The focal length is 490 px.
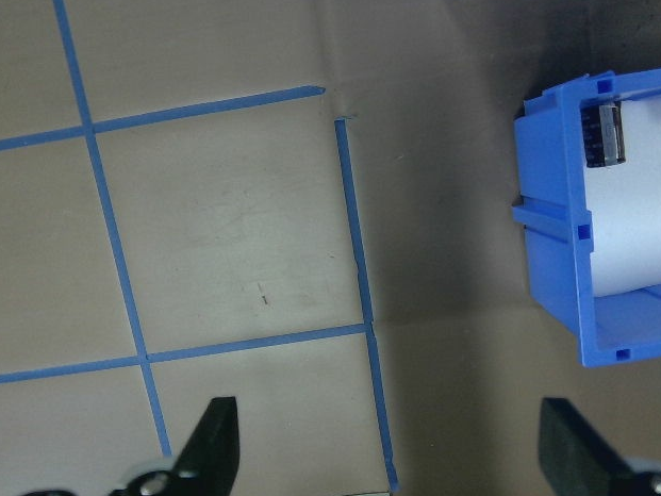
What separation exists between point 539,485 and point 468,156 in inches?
14.27

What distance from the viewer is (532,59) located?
0.449m

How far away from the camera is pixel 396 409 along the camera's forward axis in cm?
52.0

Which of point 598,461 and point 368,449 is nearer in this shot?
point 598,461

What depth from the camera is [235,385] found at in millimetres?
524

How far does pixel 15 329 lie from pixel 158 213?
203mm

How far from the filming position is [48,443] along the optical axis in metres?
0.547

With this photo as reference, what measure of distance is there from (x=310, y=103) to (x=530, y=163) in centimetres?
20.8

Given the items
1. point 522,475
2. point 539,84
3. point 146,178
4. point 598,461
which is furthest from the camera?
point 522,475

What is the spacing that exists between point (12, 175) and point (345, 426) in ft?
1.392

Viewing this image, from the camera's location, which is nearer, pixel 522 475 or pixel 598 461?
pixel 598 461

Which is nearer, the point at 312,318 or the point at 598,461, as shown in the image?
the point at 598,461

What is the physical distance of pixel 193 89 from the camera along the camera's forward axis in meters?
0.469

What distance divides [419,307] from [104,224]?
32.8 cm

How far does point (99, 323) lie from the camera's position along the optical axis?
51.7cm

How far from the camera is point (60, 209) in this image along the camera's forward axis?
1.629ft

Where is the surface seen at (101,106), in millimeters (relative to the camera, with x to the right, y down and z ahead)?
(-219, -135, 476)

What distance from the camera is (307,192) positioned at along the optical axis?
482 millimetres

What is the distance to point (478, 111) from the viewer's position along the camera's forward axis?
460 millimetres

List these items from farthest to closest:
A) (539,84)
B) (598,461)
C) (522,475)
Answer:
(522,475)
(539,84)
(598,461)

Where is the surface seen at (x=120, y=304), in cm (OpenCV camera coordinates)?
(-21.7, 5.9, 51.3)

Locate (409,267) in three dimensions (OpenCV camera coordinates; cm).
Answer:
(7.9, 2.0, 49.1)

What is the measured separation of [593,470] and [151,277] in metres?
0.466
